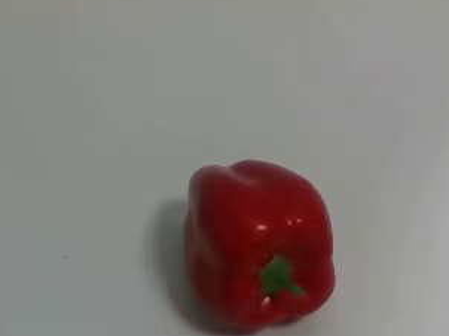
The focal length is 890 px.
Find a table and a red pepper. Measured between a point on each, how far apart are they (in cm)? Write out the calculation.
Table: at (0, 192), depth ≈ 51.0 cm
Red pepper: at (260, 246), depth ≈ 42.0 cm
Gap in the image plane ≈ 14.3 cm
Depth gap = 51.0 - 42.0 = 9.0 cm
Total distance = √(gap in the image plane² + depth gap²) = √(14.3² + 9.0²) = 16.9 cm
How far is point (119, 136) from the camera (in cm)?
54.1
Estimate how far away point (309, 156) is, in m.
0.53
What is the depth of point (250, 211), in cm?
42.3
